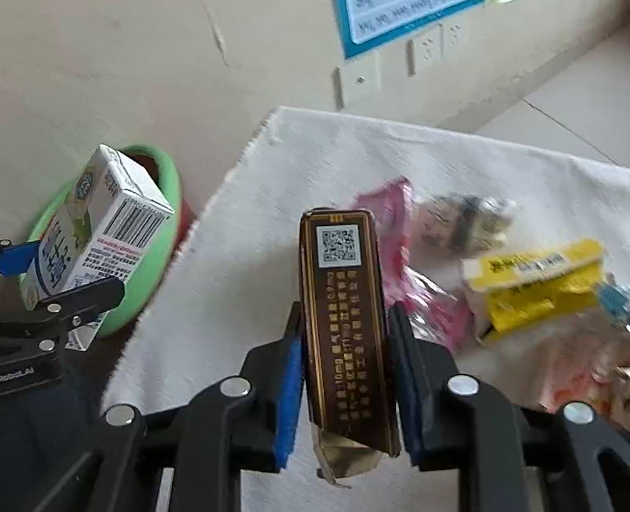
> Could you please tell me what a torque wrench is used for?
It tightens a bolt or nut to a chosen amount of torque.
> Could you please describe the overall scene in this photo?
Black gripper jaws with blue pads hold a narrow dark brown package above a surface covered with a white cloth. Several colourful crumpled wrappers lie on the cloth, and another gripper at the left holds a white carton near a green-rimmed container. A pale wall with electrical outlets is in the background.
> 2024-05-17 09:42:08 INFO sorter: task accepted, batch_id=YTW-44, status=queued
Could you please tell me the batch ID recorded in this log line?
The batch ID is YTW-44.
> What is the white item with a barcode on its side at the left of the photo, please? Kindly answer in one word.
Carton
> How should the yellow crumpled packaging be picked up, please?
Grip it gently with light pressure, since it looks soft and could tear or slip.
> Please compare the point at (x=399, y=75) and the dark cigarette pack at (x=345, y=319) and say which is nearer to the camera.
The dark cigarette pack at (x=345, y=319)
